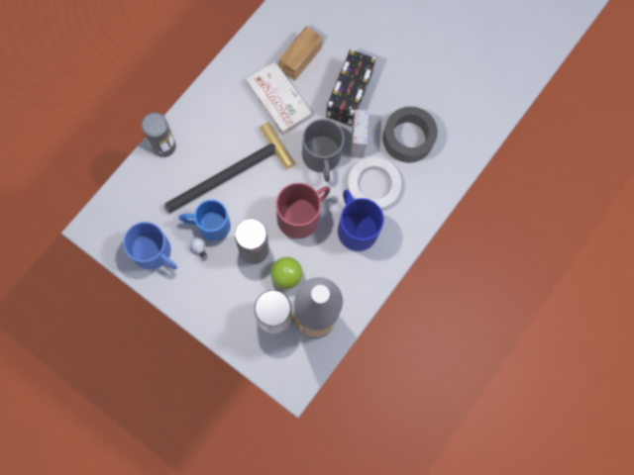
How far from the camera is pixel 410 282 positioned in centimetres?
240.6

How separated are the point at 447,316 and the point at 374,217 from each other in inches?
33.84

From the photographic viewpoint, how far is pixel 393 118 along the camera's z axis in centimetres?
166.5

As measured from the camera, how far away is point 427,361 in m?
2.349

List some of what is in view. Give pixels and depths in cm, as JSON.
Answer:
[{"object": "bottle", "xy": [317, 307], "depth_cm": 132.8}, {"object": "can", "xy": [272, 311], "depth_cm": 149.4}]

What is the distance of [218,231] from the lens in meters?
1.564

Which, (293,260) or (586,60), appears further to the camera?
(586,60)

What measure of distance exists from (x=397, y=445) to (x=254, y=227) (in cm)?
108.3

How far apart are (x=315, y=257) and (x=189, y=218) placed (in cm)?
27.8

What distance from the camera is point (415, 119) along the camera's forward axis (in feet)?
5.539

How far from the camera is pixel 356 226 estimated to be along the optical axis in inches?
64.97

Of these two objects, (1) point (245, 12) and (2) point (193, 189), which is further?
(1) point (245, 12)

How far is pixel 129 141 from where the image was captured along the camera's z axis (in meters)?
2.484

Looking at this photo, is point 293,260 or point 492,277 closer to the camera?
point 293,260

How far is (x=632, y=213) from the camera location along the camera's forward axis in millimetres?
2485

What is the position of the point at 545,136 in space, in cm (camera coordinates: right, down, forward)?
(75.7, -33.7, 253.8)

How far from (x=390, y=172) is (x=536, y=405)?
1.063m

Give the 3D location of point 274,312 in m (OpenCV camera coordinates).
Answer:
(-0.082, 0.146, 1.494)
